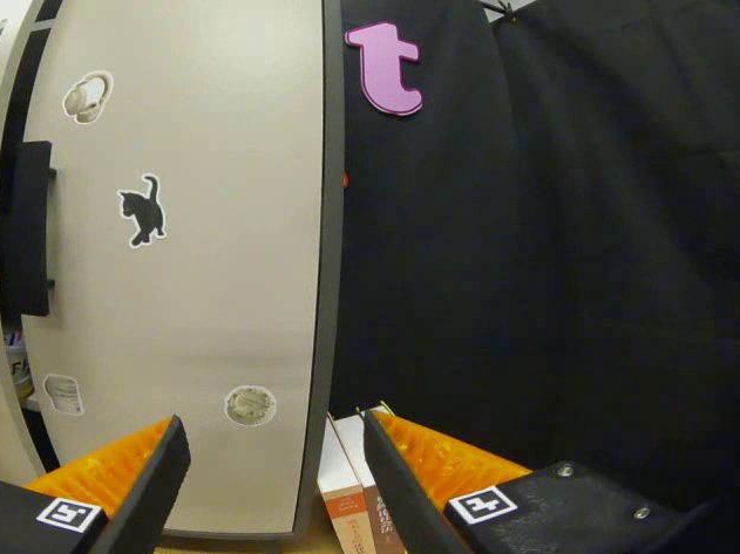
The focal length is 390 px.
How much more distant from the viewpoint is point (516, 446) than point (271, 496)? Round it.
Answer:
24 inches
Judging from the image, how far is point (289, 410) from point (80, 469)? Round it.
Answer:
9 inches
How far does point (334, 151) lie from the point of view of this shot? Round it.
Answer:
11 inches
Looking at this photo, what's the depth of point (289, 410)? Round it.
Answer:
12 inches
How far off is point (208, 20) from whoever took this picture? Round it.
Answer:
9 inches
Less than 20 inches between the lens and point (285, 301)? (yes/no)
Answer:
Yes
In three-dimensional space, how far apart are point (271, 496) and point (334, 151)? Round it.
Answer:
15 inches
